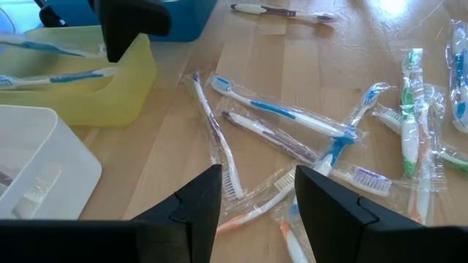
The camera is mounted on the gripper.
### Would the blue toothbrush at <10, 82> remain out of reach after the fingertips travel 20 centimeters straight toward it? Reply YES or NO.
YES.

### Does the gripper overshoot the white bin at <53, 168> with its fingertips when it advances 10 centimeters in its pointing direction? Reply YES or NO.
YES.

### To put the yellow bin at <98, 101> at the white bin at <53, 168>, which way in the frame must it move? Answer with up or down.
Down.

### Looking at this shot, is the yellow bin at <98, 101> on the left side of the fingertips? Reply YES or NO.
YES.

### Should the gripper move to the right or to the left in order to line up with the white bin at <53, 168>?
Left.

